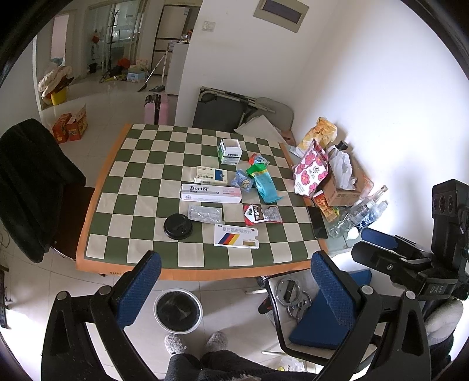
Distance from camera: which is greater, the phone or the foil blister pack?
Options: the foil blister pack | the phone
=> the phone
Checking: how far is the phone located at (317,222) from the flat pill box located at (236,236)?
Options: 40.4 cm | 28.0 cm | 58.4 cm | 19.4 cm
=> 40.4 cm
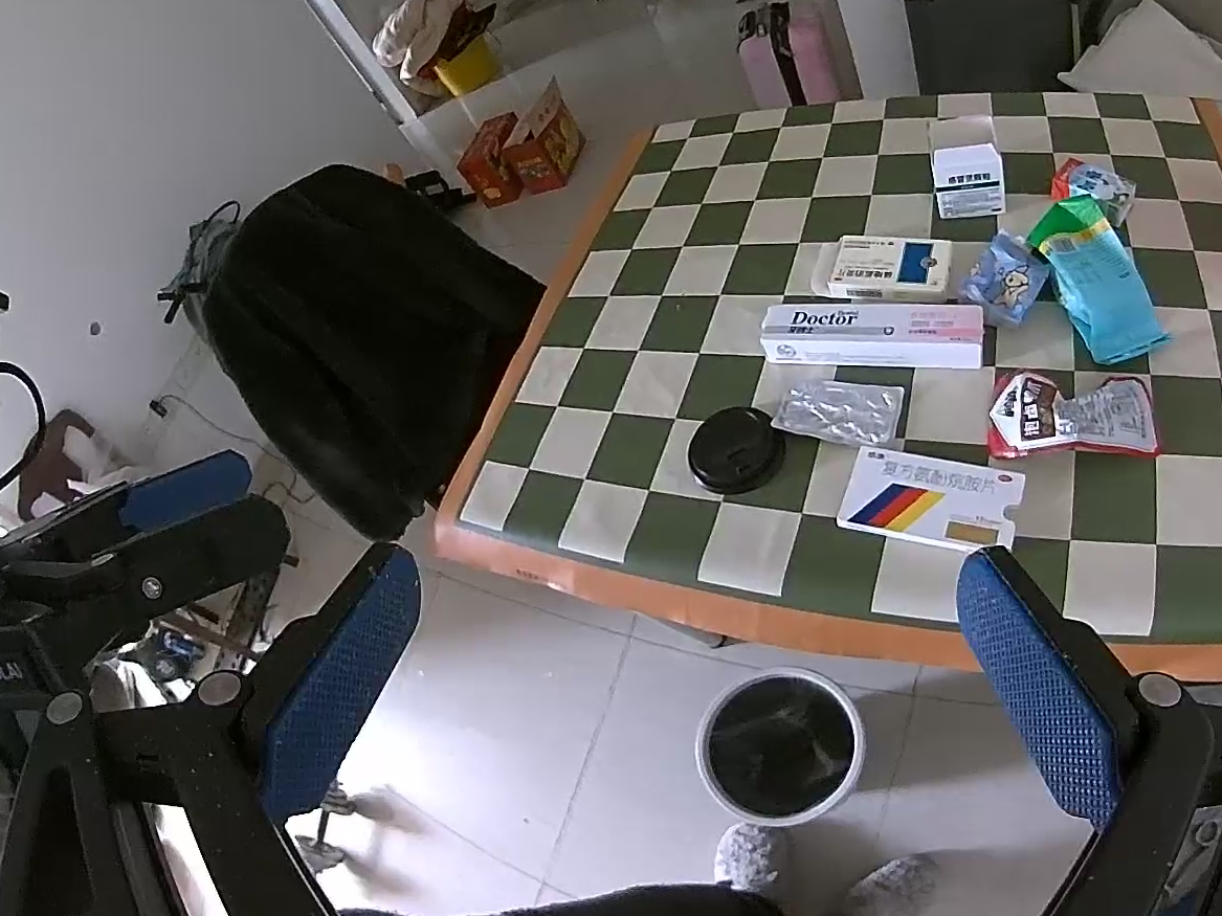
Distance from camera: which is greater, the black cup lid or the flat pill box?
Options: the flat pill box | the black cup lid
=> the black cup lid
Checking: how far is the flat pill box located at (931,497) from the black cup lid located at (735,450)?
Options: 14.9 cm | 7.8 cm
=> 14.9 cm
